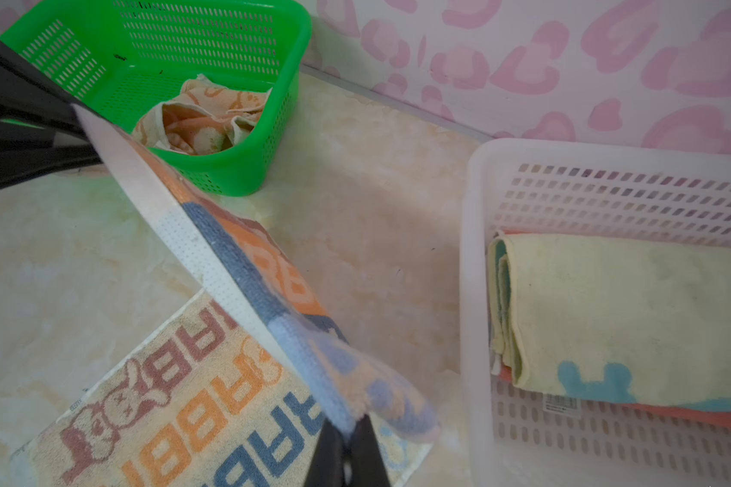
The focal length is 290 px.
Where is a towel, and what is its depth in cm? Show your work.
Pixel: (624, 321)
Edge pixels: (618, 402), (632, 240)
Span in pixels = √((632 − 618)² + (402 − 240)²) = 163 px
Real span ≈ 13.8 cm
Distance = focal length × real span / span in pixels = 290 × 13.8 / 163 = 24.6 cm
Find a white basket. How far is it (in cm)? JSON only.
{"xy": [621, 461], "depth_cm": 23.7}
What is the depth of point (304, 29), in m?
0.334
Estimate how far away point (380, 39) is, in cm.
39.4
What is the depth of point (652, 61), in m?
0.275
